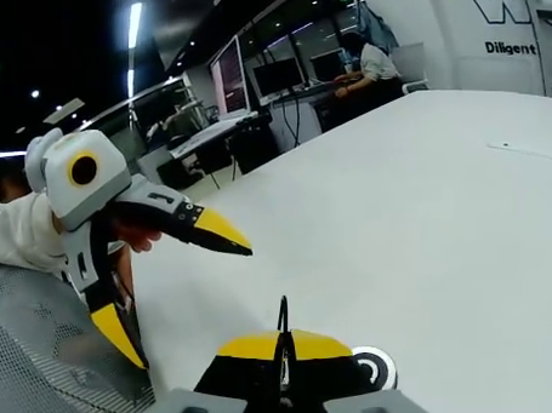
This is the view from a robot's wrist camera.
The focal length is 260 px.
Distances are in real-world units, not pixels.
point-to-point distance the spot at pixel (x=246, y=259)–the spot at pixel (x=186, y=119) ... 3.3 metres
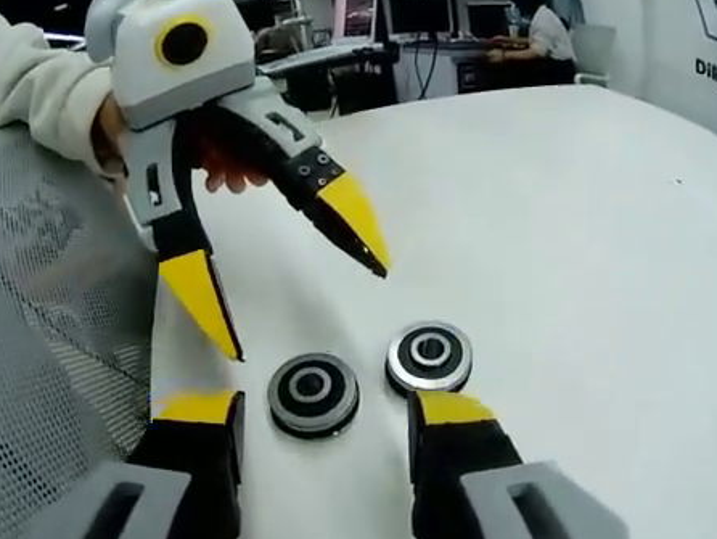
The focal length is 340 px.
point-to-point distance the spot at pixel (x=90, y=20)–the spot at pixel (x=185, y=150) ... 0.1 metres
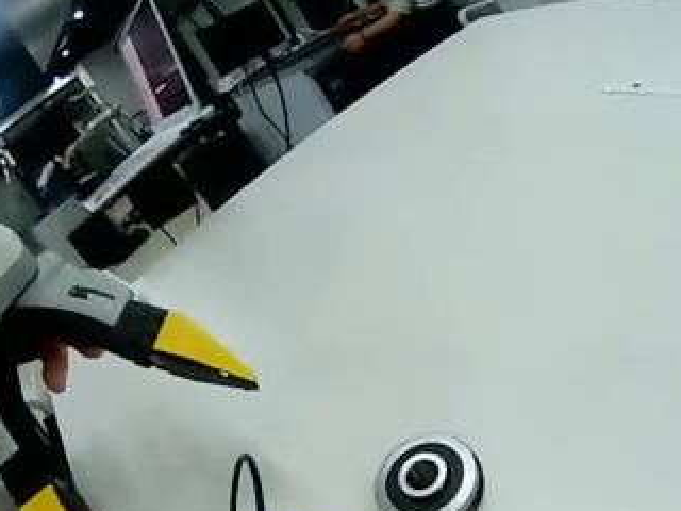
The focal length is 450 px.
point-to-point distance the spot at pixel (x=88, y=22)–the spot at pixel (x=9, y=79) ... 0.9 metres
